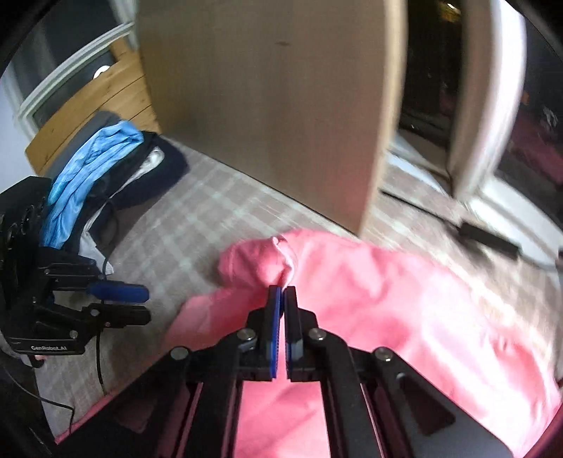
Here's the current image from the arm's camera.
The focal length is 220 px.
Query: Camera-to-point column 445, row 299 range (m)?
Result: 0.113 m.
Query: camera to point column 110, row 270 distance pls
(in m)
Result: 0.198 m.
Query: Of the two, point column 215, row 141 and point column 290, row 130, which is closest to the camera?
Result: Point column 290, row 130.
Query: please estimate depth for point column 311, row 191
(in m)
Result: 0.174 m.
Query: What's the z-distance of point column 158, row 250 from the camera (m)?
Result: 0.203 m.
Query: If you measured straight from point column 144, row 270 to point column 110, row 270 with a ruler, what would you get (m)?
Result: 0.064 m.
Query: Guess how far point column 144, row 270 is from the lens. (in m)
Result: 0.192 m.
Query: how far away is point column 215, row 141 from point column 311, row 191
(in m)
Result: 0.135 m.
